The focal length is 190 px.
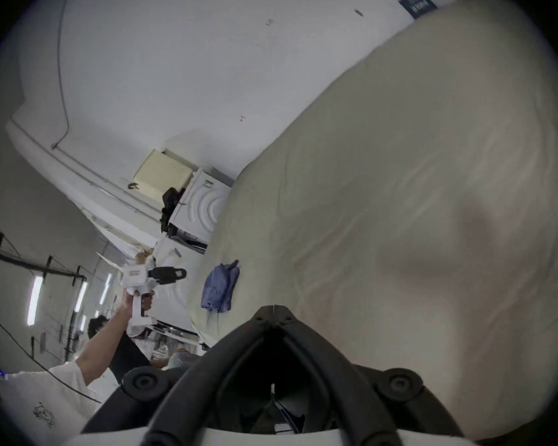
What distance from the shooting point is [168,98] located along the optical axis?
991 millimetres

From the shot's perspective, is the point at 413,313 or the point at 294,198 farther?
the point at 294,198

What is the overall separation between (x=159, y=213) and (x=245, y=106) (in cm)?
159.6

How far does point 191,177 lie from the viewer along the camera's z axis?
1.531 metres

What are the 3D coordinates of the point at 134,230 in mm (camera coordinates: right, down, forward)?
(-1740, 85, 1788)

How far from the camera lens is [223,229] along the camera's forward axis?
1.023 m

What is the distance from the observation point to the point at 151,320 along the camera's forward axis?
34.6 centimetres

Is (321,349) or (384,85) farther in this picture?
(384,85)

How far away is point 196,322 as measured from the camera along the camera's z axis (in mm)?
710

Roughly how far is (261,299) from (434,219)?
35.8 cm

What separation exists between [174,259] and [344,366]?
1.321 meters

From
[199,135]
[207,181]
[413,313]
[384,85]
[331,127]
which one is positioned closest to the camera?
[413,313]

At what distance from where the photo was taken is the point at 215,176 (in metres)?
1.695

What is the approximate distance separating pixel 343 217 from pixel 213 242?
37.13 inches

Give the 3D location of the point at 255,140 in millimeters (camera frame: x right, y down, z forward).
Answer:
(-167, -601, 1255)

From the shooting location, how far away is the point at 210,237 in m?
1.332

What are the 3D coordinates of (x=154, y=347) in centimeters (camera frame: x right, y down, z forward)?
(-150.7, 151.1, 155.8)

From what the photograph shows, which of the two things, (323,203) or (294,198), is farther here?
(294,198)

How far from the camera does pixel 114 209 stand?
5.187ft

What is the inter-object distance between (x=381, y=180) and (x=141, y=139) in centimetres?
201.6

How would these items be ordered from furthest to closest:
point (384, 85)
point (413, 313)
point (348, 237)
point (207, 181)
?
point (207, 181) > point (384, 85) > point (348, 237) > point (413, 313)

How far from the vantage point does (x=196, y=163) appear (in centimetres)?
158.3

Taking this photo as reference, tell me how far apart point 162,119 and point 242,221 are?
1.235 metres
